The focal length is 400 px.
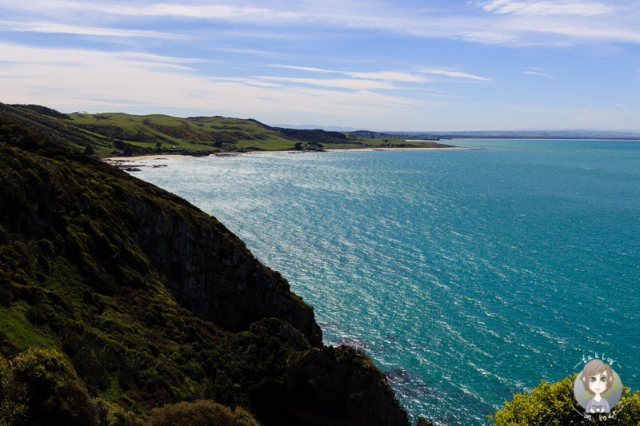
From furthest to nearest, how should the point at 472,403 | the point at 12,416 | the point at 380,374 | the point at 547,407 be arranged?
1. the point at 472,403
2. the point at 380,374
3. the point at 547,407
4. the point at 12,416

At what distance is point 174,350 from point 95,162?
3997 centimetres

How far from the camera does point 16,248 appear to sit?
36.2 metres

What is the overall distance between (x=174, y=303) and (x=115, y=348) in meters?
14.2

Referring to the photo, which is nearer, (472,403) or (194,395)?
(194,395)

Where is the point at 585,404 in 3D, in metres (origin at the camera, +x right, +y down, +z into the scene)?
(13.83, 9.97, 20.83)

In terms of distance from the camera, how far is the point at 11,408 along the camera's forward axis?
19.6m

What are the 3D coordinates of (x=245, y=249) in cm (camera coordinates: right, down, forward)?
(-1096, 539, 5853)

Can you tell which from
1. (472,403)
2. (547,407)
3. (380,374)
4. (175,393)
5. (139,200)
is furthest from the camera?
(139,200)

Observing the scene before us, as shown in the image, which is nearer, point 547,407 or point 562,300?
point 547,407

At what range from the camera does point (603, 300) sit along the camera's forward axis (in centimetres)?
7012

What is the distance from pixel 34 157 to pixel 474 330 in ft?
215

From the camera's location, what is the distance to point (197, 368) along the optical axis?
122ft

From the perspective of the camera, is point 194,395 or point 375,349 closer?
point 194,395

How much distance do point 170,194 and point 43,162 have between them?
18908 mm

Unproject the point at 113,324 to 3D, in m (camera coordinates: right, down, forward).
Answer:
(-18.21, 9.79, 35.16)

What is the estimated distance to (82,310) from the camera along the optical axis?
34.9m

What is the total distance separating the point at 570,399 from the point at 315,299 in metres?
50.2

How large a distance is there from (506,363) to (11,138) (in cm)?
7608

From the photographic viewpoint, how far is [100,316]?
35.6 metres

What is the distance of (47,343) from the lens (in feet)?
91.8

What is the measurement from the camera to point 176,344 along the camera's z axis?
39.2 meters

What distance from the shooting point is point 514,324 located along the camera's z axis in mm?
63594
